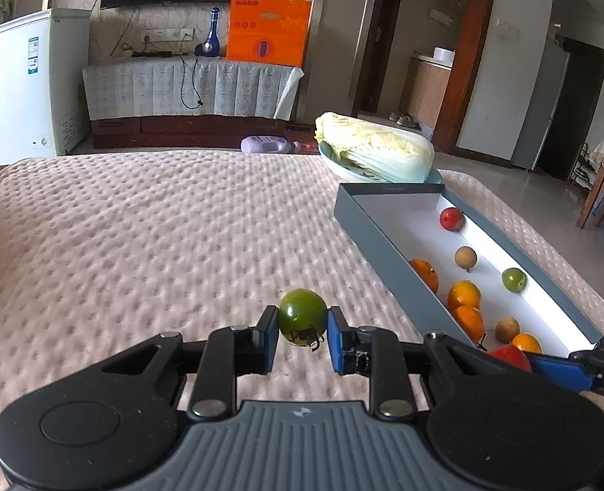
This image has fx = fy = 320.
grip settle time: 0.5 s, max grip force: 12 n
**I want to know how far the spot at 438,259 is from the camera. (Unit: mm)**
338

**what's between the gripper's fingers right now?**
a small round green fruit

**How far into the scene is the spot at 268,31, counting from the camera, in mm?**
1360

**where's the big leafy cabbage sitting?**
it's lying in a shallow dish just behind the open grey tray.

**How much more depth does the blue bottle at 212,34 have than the box at 372,233, in mm?**
1220

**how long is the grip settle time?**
the grip settle time is 0.5 s.

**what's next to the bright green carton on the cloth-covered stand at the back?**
the carton there is actually orange, not green, and a blue long-necked vase stands next to it.

